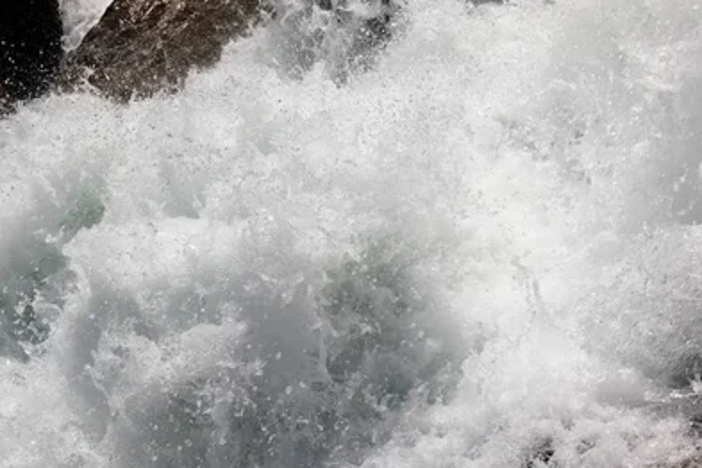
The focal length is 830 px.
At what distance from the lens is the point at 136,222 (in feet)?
15.6

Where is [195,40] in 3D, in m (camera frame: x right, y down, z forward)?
(-1.11, -1.38, 5.91)

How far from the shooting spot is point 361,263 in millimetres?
4391

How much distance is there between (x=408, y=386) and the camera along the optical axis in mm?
4064

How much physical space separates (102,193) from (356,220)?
1.71m

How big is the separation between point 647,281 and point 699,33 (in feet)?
5.80

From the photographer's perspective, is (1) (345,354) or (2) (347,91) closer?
(1) (345,354)

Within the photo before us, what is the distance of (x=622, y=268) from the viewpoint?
4218mm

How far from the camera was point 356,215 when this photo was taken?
4502mm

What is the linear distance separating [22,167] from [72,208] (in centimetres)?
53

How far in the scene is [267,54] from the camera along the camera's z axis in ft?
19.8

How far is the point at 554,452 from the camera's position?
3505 mm

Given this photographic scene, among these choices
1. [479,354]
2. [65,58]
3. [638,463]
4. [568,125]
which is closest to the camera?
[638,463]

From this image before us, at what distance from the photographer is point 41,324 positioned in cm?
470

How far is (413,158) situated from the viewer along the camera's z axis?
15.6ft

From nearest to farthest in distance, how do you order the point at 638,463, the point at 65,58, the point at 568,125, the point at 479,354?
the point at 638,463 → the point at 479,354 → the point at 568,125 → the point at 65,58

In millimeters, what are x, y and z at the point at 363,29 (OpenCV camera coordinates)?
(86, -1497, 6181)

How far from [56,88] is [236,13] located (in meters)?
1.42

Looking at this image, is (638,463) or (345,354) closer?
(638,463)

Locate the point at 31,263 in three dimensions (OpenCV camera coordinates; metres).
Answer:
(-1.96, 0.18, 4.97)

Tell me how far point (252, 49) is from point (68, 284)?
227 cm

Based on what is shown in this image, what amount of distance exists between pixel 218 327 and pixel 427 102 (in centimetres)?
206

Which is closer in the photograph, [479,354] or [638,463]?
[638,463]
